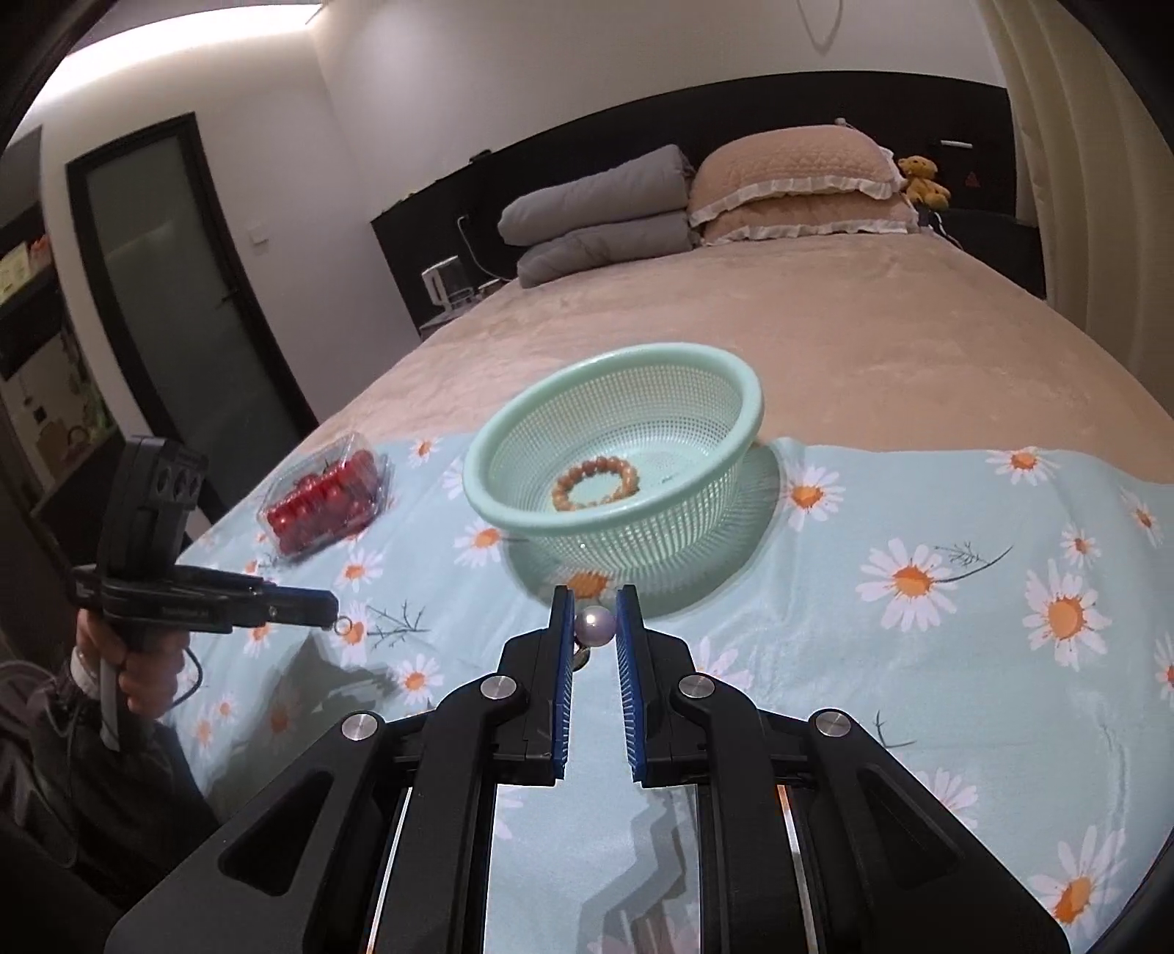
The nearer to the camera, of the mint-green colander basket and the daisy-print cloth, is the daisy-print cloth.
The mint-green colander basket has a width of 0.176 metres.
